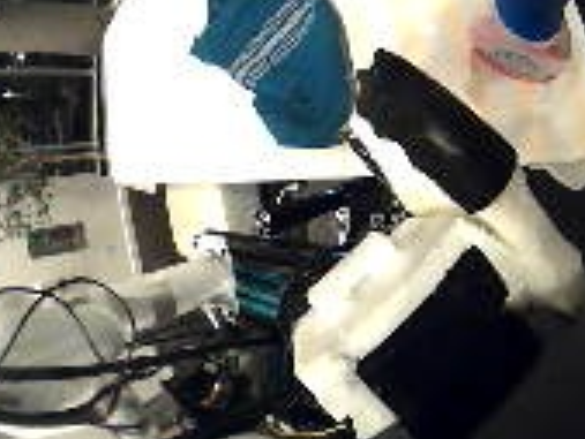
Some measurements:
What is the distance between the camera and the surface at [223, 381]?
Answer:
Close to 0.479m.
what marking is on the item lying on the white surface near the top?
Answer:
pale parallel stripes
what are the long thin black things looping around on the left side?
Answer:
black cables
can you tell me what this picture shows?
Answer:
a tilted, blurry view of white and black robot parts and cables beside a white surface with a striped teal item on it.
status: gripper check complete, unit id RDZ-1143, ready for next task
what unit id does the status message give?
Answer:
RDZ-1143
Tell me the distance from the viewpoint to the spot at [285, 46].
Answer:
I'd estimate 0.365m.
